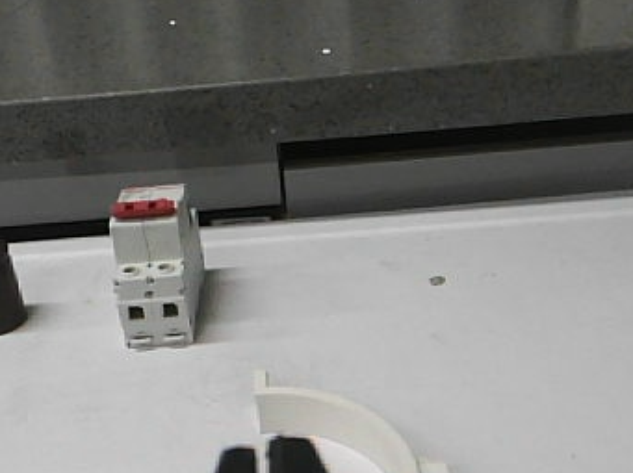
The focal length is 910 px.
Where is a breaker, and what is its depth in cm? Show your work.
Location: (151, 219)
Edge pixels: (152, 186), (164, 345)
Size in pixels = √((164 − 152)² + (345 − 186)²) = 159 px
Actual size ≈ 8.4 cm
Depth = focal length × actual size ÷ size in pixels = 910 × 8.4 ÷ 159 = 48.1 cm
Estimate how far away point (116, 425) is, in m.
0.421
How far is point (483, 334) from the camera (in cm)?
45.3
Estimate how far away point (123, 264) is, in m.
0.466
